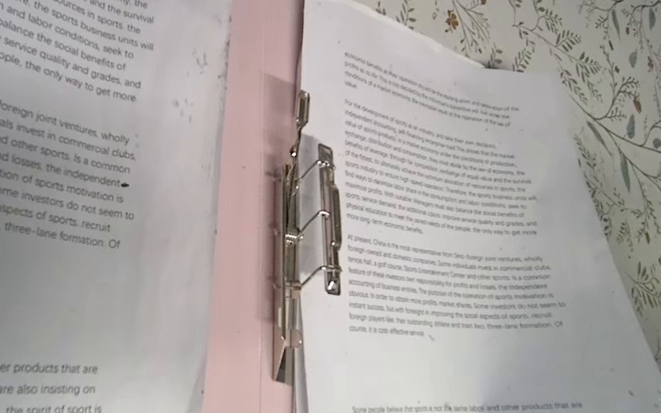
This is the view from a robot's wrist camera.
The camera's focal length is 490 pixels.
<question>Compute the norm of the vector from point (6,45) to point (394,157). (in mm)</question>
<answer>about 213 mm</answer>
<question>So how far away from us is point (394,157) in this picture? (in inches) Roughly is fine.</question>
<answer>about 12 in</answer>
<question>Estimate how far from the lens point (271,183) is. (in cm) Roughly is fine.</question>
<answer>about 24 cm</answer>
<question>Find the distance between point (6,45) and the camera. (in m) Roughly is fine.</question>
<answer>about 0.17 m</answer>
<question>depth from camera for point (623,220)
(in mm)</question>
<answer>about 510 mm</answer>
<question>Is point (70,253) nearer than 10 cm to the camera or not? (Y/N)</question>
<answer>N</answer>
